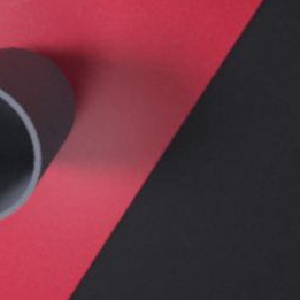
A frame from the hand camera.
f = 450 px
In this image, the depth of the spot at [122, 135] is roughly 306 mm.
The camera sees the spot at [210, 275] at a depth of 345 mm.
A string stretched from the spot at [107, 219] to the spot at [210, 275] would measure 88 mm.
